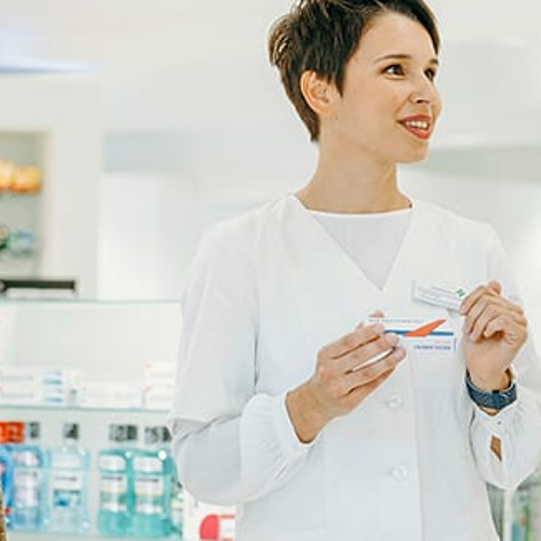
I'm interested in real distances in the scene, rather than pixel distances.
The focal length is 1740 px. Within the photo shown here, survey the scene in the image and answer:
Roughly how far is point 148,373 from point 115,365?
8.5 inches

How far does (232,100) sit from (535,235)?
322 cm

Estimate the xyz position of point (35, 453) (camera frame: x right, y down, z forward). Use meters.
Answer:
(-0.63, 0.49, 4.71)

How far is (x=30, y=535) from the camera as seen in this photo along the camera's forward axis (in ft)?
15.9

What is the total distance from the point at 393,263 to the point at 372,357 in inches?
9.2

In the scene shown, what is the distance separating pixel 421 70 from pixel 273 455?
23.2 inches

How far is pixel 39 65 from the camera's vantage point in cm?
1052

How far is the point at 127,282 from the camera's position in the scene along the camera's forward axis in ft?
45.7

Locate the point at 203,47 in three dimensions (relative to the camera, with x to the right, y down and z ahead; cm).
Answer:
(-35, -118, 916)

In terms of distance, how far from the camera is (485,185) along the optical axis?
13.3m

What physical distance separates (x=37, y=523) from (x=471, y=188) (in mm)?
8804

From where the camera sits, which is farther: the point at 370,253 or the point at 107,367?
the point at 107,367

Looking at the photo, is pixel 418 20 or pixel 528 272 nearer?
pixel 418 20

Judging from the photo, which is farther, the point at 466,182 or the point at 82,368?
the point at 466,182

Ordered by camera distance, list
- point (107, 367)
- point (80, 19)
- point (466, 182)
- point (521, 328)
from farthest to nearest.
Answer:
point (466, 182) > point (80, 19) > point (107, 367) > point (521, 328)

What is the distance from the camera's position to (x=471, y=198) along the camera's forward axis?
13.1 m

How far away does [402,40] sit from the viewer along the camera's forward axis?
2417 mm

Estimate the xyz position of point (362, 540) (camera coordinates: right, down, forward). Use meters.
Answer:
(0.12, 0.35, 2.25)

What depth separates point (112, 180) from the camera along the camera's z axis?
13.9 meters

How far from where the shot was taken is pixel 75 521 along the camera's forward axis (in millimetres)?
4621

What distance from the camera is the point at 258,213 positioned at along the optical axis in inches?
96.2

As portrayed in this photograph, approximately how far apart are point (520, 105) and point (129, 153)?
11.9 ft

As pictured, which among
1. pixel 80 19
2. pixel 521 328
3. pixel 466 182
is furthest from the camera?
pixel 466 182
